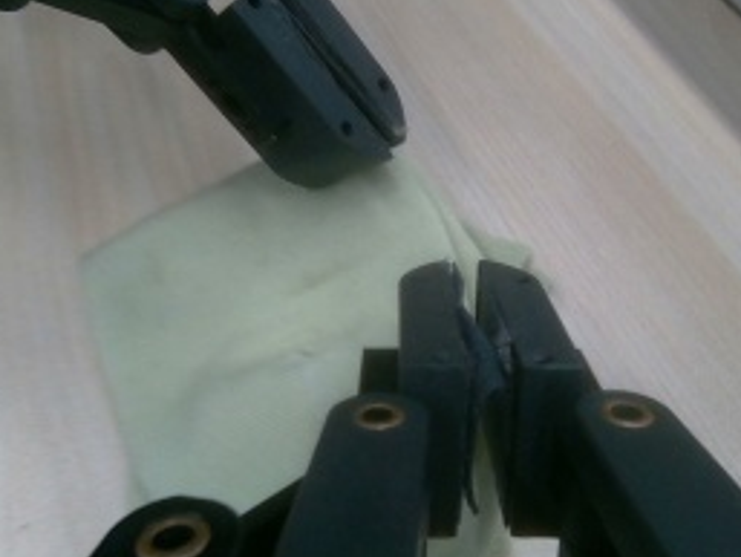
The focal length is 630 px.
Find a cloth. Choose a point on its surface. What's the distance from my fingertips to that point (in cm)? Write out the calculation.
Where the fingertips would meet: pixel (455, 307), depth ≈ 11.2 cm
Cloth: pixel (243, 292), depth ≈ 15.5 cm
Ahead = object depth - fingertip depth = 15.5 - 11.2 = 4.3 cm
Right of the fingertips ≈ -4.9 cm
Down from the fingertips ≈ -0.1 cm
Total distance = √(ahead² + right² + down²) = √(4.3² + (-4.9)² + (-0.1)²) = 6.5 cm
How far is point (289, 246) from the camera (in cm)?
16.0
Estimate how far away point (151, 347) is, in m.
0.15
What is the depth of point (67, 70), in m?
0.20
